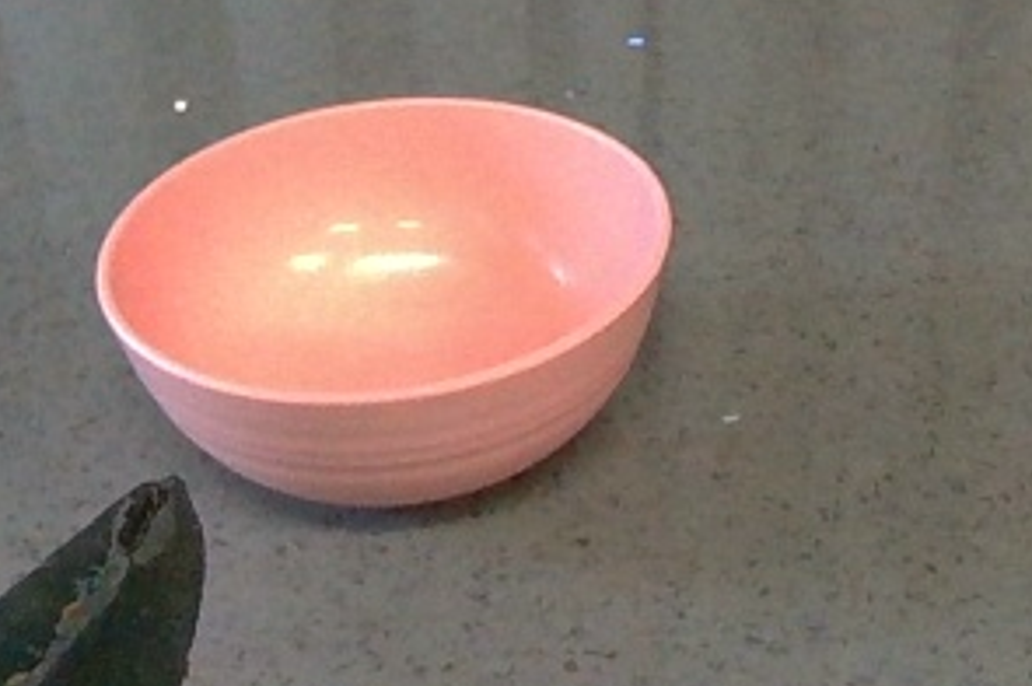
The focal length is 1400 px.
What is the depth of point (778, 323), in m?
0.391
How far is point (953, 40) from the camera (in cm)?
55.4
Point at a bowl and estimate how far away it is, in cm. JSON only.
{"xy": [386, 288], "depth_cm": 39.0}
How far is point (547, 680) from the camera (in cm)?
28.4
